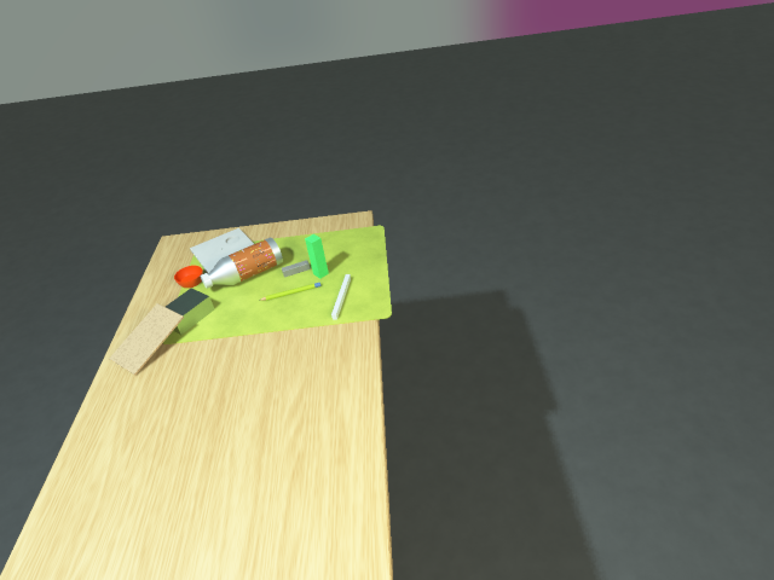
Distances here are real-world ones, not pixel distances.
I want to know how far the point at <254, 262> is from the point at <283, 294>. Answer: 10cm
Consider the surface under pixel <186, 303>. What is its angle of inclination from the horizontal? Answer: 1 degree
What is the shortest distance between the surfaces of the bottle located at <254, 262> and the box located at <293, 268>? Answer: 2cm
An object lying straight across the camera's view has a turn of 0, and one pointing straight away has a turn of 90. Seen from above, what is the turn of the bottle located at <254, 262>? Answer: 34 degrees
